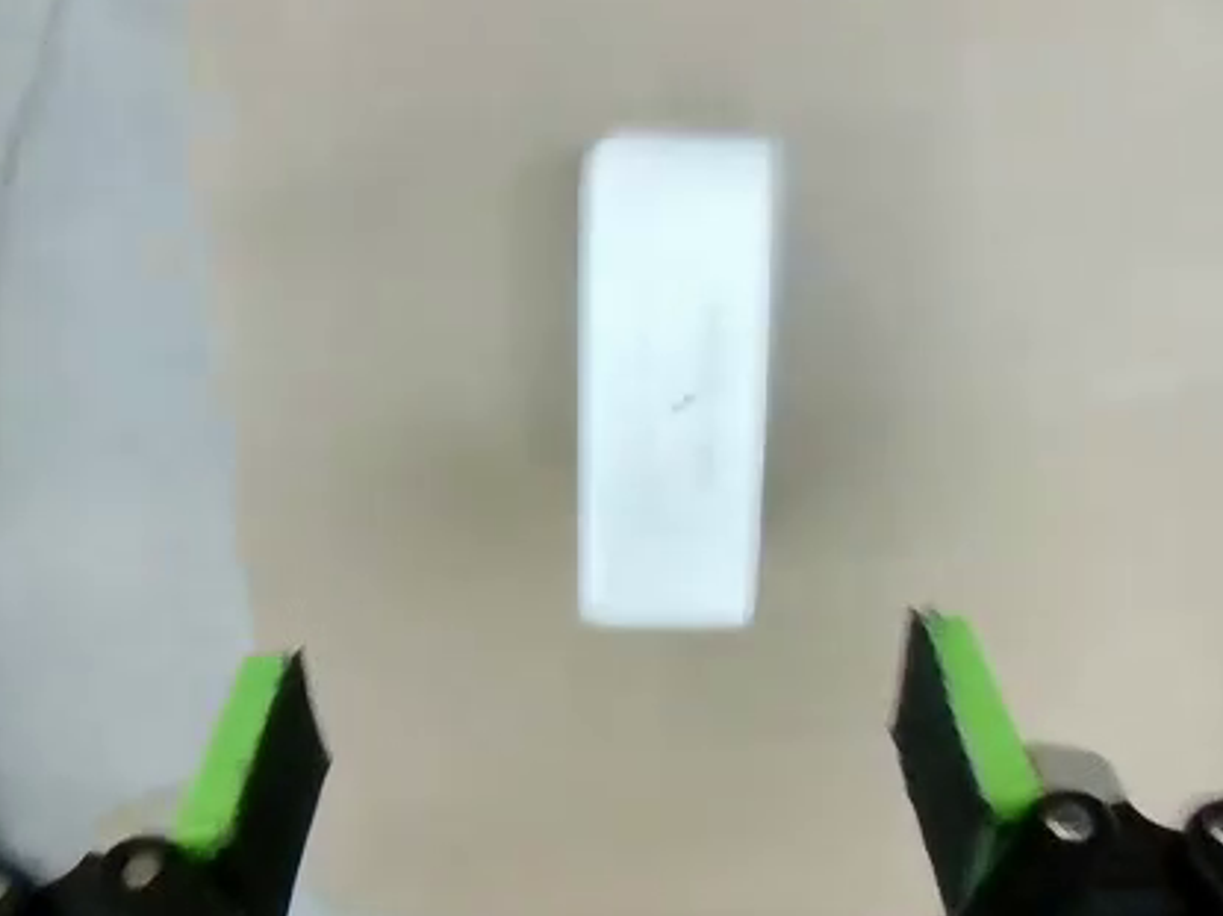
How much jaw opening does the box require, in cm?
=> approx. 5.0 cm
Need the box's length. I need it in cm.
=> approx. 13.4 cm
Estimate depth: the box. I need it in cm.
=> approx. 27.4 cm
